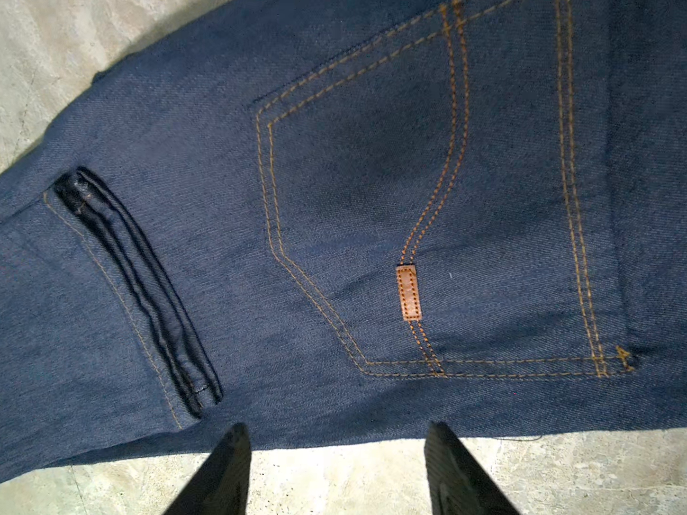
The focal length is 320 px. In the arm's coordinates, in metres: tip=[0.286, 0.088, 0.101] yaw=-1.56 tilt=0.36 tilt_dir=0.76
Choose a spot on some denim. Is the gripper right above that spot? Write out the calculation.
Denim: pixel (525, 137)
Where the gripper would land: (370, 326)
Offset right in the image ≈ 0.061 m
Offset up in the image ≈ 0.087 m
Image right, in the arm's axes = (cos(yaw), sin(yaw)) = (cos(-1.56), sin(-1.56)) = (0.011, -1.000)
Image up, in the arm's axes = (-sin(yaw), cos(yaw)) = (1.000, 0.011)
Move = offset right · image right + offset up · image up = 0.061 · (0.011, -1.000) + 0.087 · (1.000, 0.011) = (0.088, -0.060) m
Target = tip + move = (0.286, 0.088) + (0.088, -0.060) = (0.374, 0.028) m
Length of the move = √(0.088² + (-0.060)²) = 0.107 m
Lined up (within 0.02 m)? 0.107 ≥ 0.02, so no
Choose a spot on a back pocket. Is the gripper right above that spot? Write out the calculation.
Back pocket: pixel (433, 147)
Where the gripper would land: (370, 326)
Offset right in the image ≈ 0.027 m
Offset up in the image ≈ 0.086 m
Image right, in the arm's axes = (cos(yaw), sin(yaw)) = (cos(-1.56), sin(-1.56)) = (0.011, -1.000)
Image up, in the arm's axes = (-sin(yaw), cos(yaw)) = (1.000, 0.011)
Move = offset right · image right + offset up · image up = 0.027 · (0.011, -1.000) + 0.086 · (1.000, 0.011) = (0.086, -0.026) m
Target = tip + move = (0.286, 0.088) + (0.086, -0.026) = (0.372, 0.062) m
Length of the move = √(0.086² + (-0.026)²) = 0.090 m
Lined up (within 0.02 m)? 0.090 ≥ 0.02, so no
